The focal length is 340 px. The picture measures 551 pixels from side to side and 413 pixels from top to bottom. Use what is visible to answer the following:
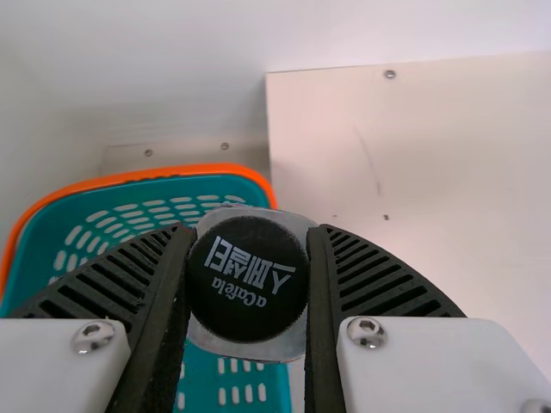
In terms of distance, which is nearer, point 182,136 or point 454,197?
point 454,197

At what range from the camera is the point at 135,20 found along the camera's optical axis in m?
0.380

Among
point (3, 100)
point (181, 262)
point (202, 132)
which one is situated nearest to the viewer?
point (181, 262)

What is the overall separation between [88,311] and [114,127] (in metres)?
0.551

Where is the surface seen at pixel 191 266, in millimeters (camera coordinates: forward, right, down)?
(102, -26, 20)

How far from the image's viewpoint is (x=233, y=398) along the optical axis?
1.452 ft

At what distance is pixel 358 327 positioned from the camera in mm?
68

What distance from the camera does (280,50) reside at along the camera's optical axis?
0.430m

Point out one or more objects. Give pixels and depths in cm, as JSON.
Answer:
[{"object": "cap", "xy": [247, 280], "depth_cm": 10.1}]

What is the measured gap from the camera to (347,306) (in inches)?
3.27

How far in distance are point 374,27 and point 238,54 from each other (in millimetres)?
172

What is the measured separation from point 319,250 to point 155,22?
387 mm

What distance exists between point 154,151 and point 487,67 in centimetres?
53.3

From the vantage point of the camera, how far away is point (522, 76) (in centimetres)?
43.9

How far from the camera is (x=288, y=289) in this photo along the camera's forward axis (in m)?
0.101

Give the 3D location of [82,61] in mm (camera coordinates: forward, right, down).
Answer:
(431, -250, -181)

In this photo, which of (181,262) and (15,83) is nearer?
(181,262)

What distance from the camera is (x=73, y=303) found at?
0.080 metres
